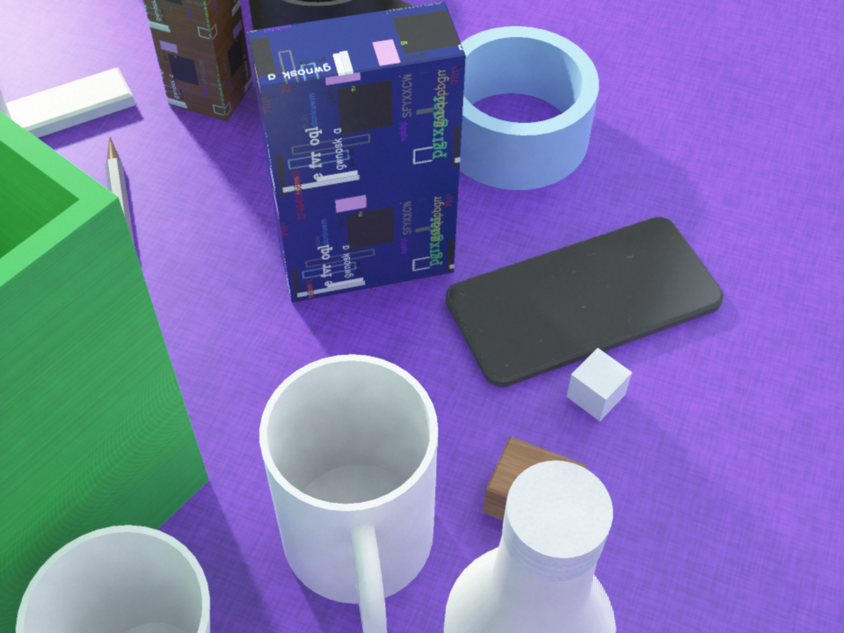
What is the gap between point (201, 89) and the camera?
705 mm

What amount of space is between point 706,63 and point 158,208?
14.92 inches

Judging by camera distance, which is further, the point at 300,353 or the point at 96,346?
the point at 300,353

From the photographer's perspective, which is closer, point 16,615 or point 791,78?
point 16,615

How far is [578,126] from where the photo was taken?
2.179 feet

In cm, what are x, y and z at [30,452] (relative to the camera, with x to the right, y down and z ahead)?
(-15.3, 5.3, 43.5)

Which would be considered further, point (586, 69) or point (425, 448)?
point (586, 69)

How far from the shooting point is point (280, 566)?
1.794 ft

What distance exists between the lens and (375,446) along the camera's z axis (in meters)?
0.556

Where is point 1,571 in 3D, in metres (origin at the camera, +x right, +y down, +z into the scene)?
(-0.176, 0.106, 0.465)

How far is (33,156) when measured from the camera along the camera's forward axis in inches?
15.92

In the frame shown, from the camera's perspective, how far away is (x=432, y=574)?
54.5cm

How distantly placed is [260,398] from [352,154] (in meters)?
0.145

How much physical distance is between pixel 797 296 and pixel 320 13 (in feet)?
1.050

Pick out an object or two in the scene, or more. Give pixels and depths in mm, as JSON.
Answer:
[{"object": "mug", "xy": [352, 458], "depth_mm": 569}, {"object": "box", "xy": [362, 146], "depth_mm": 549}]

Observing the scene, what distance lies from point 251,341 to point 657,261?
0.783ft

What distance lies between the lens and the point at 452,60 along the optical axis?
1.695 ft

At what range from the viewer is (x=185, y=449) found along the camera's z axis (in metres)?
0.535
